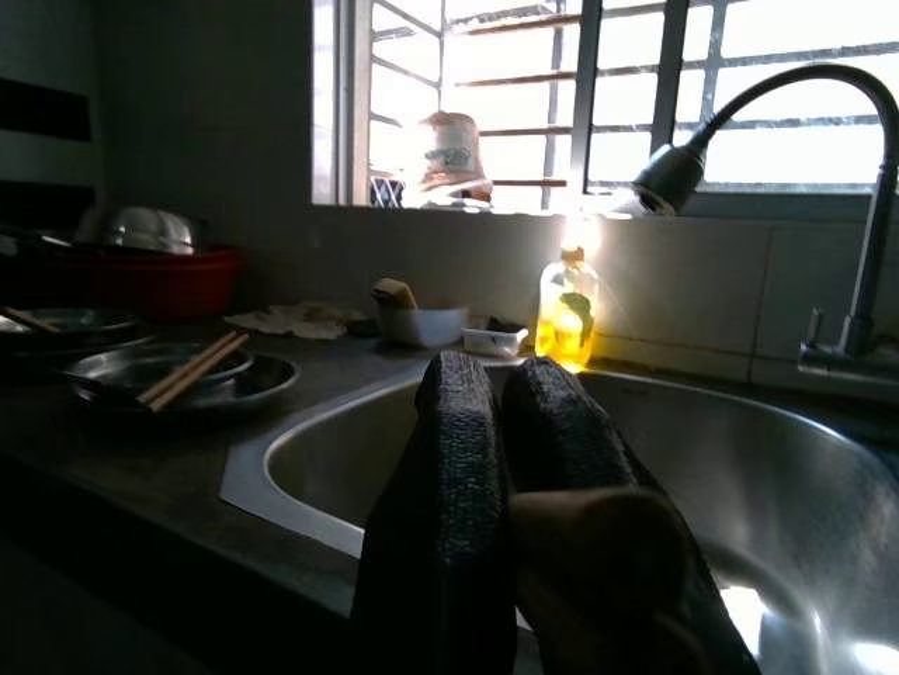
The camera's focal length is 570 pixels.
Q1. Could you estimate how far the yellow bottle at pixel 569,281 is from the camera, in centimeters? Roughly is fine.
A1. Roughly 70 cm.

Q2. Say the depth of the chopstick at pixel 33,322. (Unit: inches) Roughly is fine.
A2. About 24 in from the camera.

